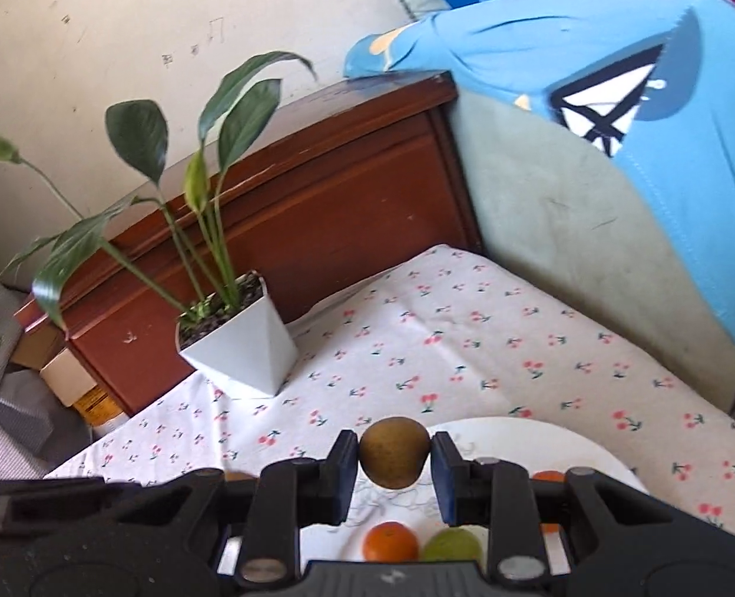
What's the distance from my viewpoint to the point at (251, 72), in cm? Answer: 27.8 cm
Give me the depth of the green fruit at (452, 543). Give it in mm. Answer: 178 mm
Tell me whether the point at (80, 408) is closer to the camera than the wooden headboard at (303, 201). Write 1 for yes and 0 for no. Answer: 0
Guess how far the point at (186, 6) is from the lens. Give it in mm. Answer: 590 mm
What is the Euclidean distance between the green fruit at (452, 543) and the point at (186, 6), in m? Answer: 0.829 m
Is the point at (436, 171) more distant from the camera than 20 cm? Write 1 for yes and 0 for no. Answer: 1
